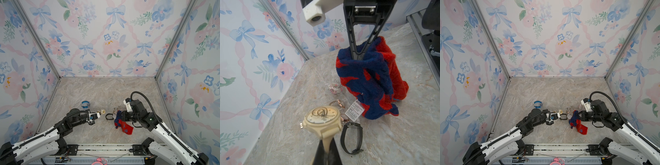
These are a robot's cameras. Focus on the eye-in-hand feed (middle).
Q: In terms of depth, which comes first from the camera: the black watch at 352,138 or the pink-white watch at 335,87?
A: The black watch.
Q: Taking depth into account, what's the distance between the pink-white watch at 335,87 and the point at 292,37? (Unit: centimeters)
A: 55.6 centimeters.
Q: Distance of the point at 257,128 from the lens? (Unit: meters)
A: 0.523 meters.
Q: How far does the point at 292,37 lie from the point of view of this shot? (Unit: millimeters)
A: 745 millimeters.
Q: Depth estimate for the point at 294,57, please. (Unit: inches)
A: 30.5 inches.
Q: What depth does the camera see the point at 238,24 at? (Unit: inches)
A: 20.0 inches.
